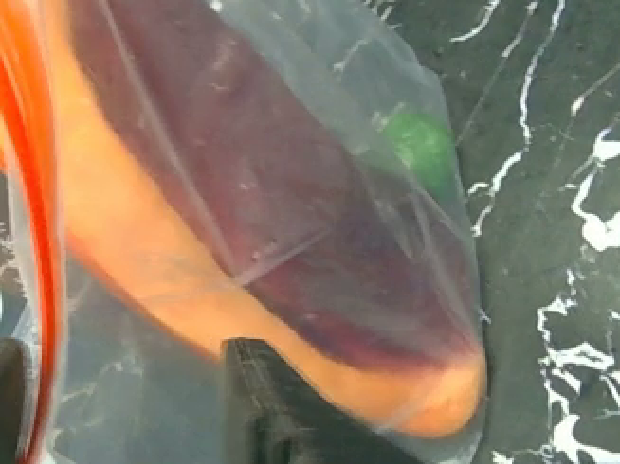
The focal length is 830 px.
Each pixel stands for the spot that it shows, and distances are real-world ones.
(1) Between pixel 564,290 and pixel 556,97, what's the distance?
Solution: It's about 71 mm.
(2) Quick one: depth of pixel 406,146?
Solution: It's 338 mm away.
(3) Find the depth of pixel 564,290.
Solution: It's 313 mm away.
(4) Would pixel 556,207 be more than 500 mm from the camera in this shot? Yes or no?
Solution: no
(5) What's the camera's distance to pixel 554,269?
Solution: Estimated at 316 mm.
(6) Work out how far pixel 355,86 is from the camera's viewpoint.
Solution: About 346 mm from the camera.
